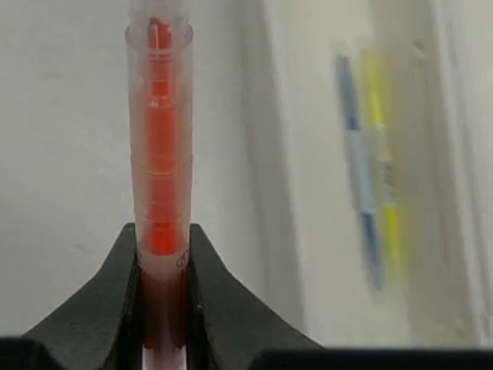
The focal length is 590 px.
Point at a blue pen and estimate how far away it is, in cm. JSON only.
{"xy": [344, 72], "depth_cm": 35.3}
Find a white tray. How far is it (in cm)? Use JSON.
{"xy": [478, 20], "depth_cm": 37.0}
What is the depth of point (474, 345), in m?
0.301
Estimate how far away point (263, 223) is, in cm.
33.8
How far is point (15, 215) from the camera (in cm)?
31.6
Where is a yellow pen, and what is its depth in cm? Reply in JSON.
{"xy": [385, 182], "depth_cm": 34.9}
